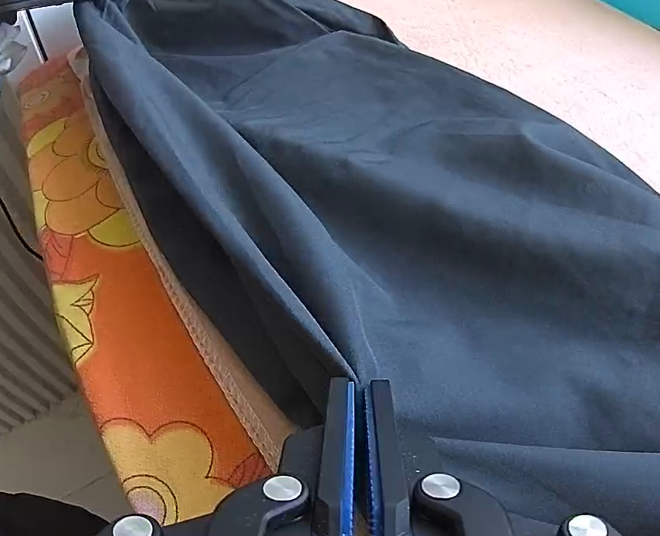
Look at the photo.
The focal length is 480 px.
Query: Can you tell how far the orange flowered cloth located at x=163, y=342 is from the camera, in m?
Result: The orange flowered cloth located at x=163, y=342 sits about 0.177 m away.
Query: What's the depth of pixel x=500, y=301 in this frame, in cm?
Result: Roughly 15.9 cm.
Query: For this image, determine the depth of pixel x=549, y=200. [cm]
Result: I'd estimate 17.8 cm.
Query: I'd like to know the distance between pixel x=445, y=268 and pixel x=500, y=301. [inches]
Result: ~0.9 in
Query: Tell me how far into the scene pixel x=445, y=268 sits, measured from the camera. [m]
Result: 0.171 m.
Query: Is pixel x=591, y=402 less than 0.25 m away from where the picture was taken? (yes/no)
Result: Yes
